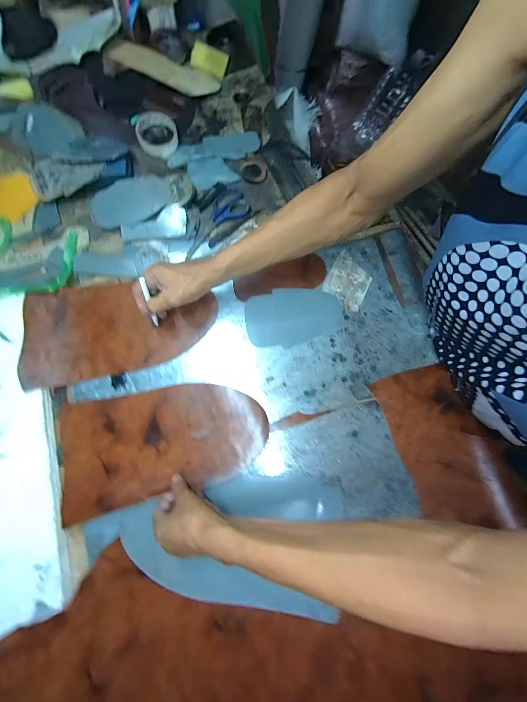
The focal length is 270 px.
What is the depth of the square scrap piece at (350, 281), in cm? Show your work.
Endpoints: (331, 267), (365, 297)
Physical size ≈ 8.0 cm
Apparent size = sqrt((365 - 331)^2 + (297 - 267)^2) = 45 px
Distance = focal length * physical size / apparent size = 270 * 8.0 / 45 = 48.0 cm
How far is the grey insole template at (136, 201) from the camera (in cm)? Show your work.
Endpoints: (91, 215), (191, 182)
Physical size ≈ 21.1 cm
Apparent size = sqrt((191 - 91)^2 + (215 - 182)^2) = 105 px
Distance = focal length * physical size / apparent size = 270 * 21.1 / 105 = 54.3 cm
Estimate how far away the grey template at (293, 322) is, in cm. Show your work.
Endpoints: (246, 332), (338, 301)
Physical size ≈ 16.9 cm
Apparent size = sqrt((338 - 246)^2 + (332 - 301)^2) = 97 px
Distance = focal length * physical size / apparent size = 270 * 16.9 / 97 = 47.0 cm
